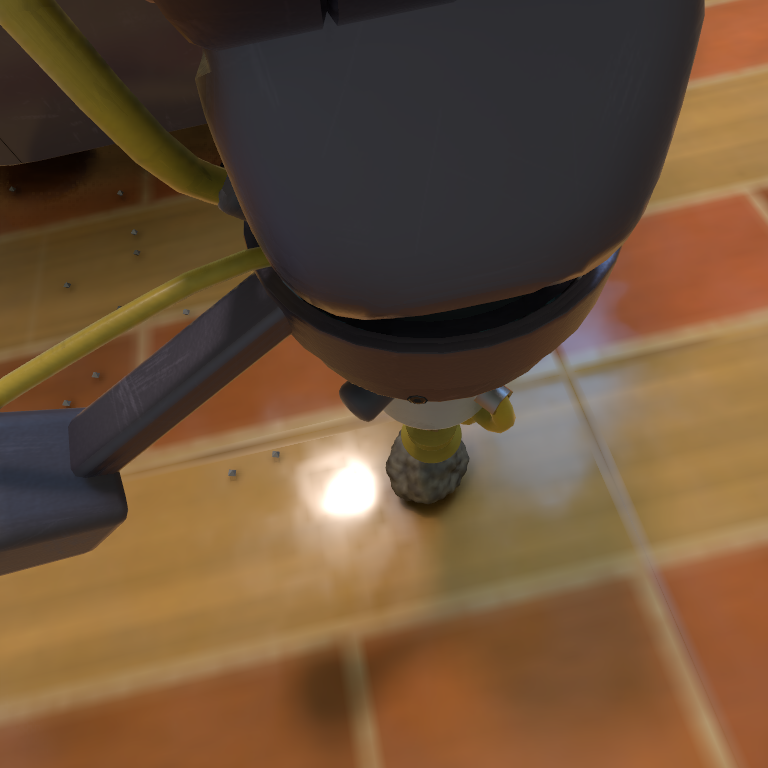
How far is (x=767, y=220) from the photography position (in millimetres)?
304

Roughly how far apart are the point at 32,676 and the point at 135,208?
29.8 centimetres

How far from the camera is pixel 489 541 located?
234 millimetres

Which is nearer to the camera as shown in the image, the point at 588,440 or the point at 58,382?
the point at 588,440

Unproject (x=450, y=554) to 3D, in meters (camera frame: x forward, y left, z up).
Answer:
(0.233, -0.032, -0.082)

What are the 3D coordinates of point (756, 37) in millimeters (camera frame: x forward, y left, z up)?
(383, -293, 273)

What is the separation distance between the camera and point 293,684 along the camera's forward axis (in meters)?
0.215

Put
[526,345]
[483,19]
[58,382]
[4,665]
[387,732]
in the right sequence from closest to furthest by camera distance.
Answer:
[483,19]
[526,345]
[387,732]
[4,665]
[58,382]

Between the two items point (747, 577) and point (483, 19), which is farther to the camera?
point (747, 577)

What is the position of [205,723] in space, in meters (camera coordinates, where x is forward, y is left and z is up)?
(0.212, 0.078, -0.148)

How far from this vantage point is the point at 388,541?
0.238 m

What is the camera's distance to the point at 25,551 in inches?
3.21

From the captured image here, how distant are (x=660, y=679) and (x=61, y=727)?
0.855 ft

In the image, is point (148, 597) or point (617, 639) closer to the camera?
point (617, 639)

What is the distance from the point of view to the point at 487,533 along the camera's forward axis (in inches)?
9.29

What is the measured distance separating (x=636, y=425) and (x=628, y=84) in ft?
0.757

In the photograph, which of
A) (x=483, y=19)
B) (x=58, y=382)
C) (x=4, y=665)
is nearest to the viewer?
(x=483, y=19)

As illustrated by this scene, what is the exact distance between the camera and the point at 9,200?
377mm

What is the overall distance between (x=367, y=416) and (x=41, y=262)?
1.114 ft

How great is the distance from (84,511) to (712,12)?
56.0 cm

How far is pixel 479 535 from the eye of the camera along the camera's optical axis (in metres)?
0.236

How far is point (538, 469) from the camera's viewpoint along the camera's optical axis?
24.8 cm

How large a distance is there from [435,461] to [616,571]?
106mm
